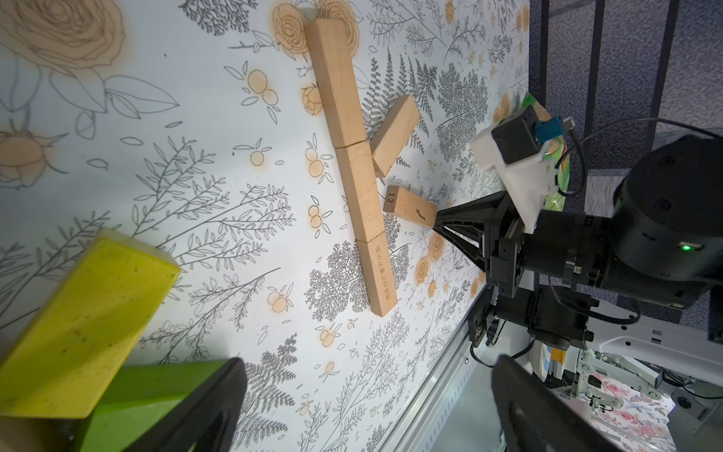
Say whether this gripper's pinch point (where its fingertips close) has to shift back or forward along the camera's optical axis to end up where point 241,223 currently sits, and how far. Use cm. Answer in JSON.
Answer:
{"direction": "forward", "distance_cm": 5.9}

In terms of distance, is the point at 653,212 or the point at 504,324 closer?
the point at 653,212

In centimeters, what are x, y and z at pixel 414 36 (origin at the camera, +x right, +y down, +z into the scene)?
(4.9, -17.2, 24.8)

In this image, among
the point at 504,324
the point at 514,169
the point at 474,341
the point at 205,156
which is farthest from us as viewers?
the point at 504,324

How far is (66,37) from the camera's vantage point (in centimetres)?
10.0

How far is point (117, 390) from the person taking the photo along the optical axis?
0.108 meters

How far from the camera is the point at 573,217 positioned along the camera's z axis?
8.91 inches

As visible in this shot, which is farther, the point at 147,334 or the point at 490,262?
the point at 490,262

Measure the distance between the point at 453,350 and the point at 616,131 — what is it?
525mm

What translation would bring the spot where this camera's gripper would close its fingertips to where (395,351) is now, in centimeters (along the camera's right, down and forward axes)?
(3.4, 8.3, 19.1)

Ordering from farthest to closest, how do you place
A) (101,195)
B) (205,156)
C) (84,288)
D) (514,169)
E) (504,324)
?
(504,324) → (514,169) → (205,156) → (101,195) → (84,288)

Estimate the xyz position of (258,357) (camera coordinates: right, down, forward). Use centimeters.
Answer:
(-7.2, 8.4, 17.2)

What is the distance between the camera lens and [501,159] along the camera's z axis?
214 millimetres

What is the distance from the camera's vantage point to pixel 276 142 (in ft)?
0.536

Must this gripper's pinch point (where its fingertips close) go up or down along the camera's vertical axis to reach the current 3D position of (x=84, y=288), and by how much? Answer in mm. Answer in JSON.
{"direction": "up", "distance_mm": 29}

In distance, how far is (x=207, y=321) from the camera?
0.482ft

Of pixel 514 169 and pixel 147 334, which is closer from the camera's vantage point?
pixel 147 334

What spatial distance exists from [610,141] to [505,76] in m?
0.300

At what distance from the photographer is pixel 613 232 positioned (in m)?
0.189

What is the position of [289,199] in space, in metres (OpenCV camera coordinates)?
(-0.052, -0.016, 0.175)

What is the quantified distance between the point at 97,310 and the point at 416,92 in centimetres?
27.4

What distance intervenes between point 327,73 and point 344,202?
8.8cm

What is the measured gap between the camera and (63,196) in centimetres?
10.4

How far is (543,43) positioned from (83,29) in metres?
0.710

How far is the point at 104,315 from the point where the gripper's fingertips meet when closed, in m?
0.100

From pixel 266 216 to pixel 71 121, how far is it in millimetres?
90

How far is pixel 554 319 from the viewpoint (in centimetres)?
40.4
